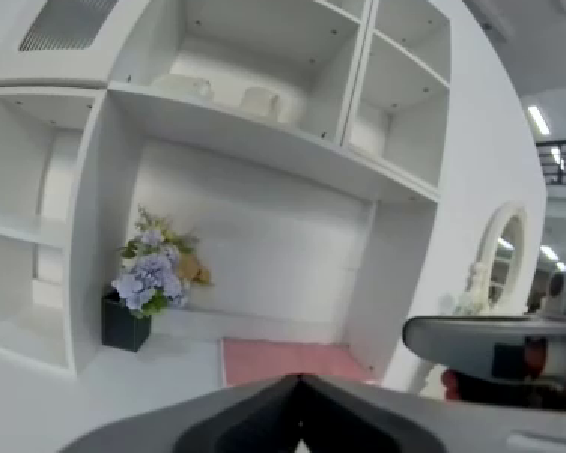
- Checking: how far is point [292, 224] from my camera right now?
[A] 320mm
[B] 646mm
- B
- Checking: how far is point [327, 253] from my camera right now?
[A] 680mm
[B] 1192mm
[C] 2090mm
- A
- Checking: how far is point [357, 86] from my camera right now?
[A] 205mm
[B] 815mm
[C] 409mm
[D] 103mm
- C
